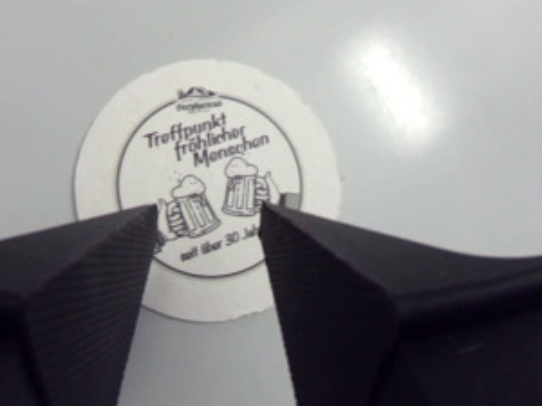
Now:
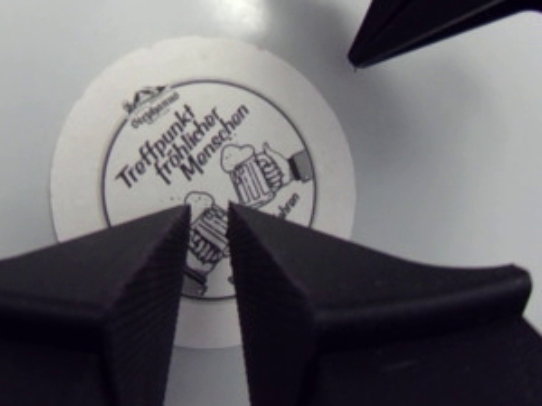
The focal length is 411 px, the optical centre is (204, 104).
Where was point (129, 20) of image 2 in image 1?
out of view
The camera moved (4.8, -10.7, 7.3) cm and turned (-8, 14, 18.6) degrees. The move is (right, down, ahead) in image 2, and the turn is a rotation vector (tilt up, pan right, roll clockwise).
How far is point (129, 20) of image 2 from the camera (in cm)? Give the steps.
In image 1: out of view, so can't triangulate
Depth ≈ 13.6 cm
